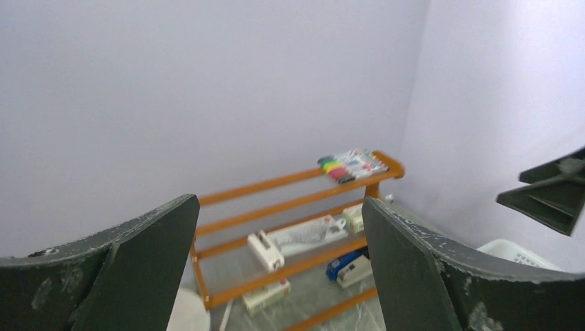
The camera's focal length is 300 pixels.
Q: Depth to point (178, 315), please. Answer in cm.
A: 57.1 cm.
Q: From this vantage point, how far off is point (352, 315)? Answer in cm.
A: 69.1 cm.
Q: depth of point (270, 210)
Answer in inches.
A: 22.4 in.
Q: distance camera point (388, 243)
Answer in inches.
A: 4.4 in.
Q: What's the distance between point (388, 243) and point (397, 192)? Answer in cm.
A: 107.7 cm.
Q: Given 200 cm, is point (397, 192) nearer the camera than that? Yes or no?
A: Yes.
